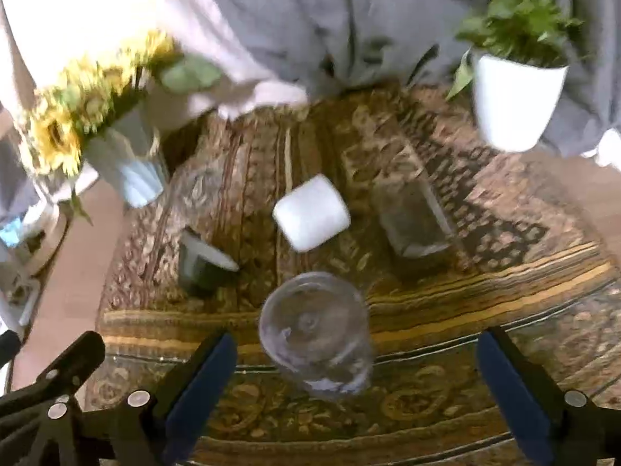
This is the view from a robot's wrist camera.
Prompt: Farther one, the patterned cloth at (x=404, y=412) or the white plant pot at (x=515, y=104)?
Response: the white plant pot

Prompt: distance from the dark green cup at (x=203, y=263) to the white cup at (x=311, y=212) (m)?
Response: around 0.124 m

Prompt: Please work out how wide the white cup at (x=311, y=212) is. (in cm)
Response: around 7.1 cm

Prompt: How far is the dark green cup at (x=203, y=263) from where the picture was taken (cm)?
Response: around 30.6 cm

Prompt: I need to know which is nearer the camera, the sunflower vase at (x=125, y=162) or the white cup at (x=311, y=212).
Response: the white cup

